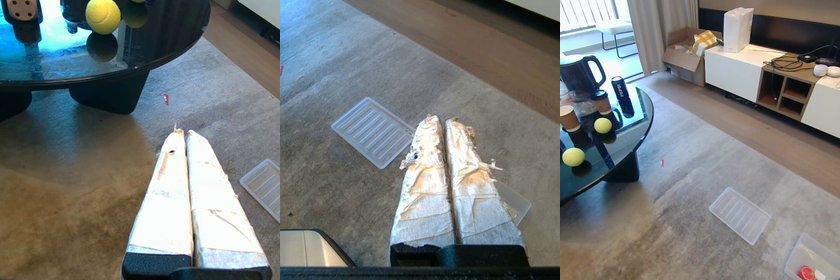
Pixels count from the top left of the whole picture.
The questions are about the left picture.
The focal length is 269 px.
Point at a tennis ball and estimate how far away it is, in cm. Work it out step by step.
Position in the image: (103, 15)
Edges: (86, 17), (120, 17)
Apparent span = 120 − 86 = 34 px
Real span ≈ 6.5 cm
Distance = focal length × real span ÷ apparent span = 269 × 6.5 ÷ 34 = 51.4 cm
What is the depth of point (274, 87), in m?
1.338
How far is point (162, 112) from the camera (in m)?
1.059
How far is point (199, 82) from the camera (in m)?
1.231
